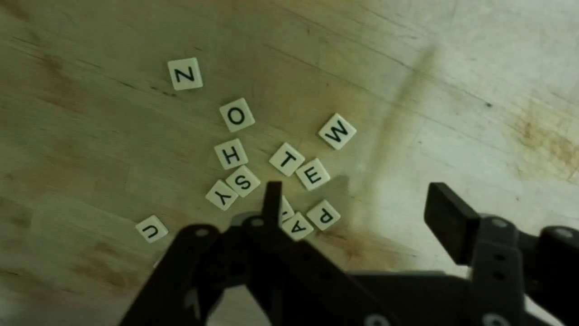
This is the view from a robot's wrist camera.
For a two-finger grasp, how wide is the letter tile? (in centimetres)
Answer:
1.9
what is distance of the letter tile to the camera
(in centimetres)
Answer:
23.3
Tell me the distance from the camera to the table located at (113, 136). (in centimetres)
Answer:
23.7
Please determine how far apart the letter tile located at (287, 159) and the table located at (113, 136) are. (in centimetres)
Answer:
12.5
